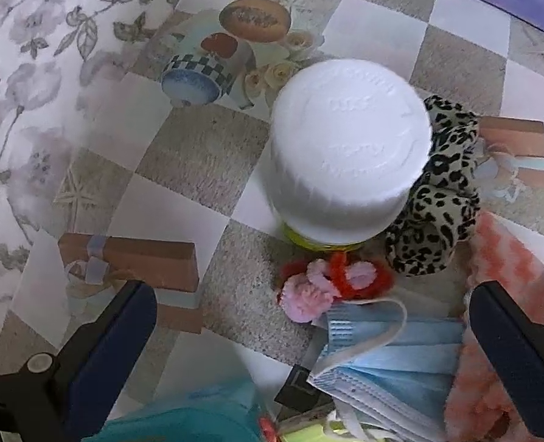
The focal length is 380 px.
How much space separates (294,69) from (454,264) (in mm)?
156

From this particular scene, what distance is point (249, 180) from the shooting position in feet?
0.694

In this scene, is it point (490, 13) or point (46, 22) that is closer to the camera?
point (490, 13)

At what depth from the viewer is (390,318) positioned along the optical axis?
168mm

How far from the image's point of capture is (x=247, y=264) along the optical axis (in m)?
0.202

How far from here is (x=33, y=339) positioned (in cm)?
19.9

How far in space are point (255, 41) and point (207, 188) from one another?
0.108 m

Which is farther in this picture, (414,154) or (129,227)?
(129,227)

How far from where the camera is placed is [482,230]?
0.606 feet

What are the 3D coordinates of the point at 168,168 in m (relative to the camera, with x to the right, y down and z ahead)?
(-0.063, -0.030, 0.216)

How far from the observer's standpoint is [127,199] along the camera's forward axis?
21.4 cm

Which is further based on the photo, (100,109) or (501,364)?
(100,109)

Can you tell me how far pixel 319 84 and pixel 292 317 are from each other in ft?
0.338

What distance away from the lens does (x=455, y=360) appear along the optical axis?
0.167 metres

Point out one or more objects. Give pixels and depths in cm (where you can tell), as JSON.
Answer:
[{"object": "leopard-print scrunchie", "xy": [440, 197], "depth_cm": 15.4}, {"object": "red-and-pink pompom hair tie", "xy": [337, 283]}, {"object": "blue surgical mask", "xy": [392, 374], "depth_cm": 16.5}, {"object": "white-capped plastic bottle", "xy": [349, 155], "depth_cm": 10.4}]

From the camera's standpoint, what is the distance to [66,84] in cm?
23.8

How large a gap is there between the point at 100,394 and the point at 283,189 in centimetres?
8.4

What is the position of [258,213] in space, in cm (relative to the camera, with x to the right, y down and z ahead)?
(-0.7, -0.4, 20.7)
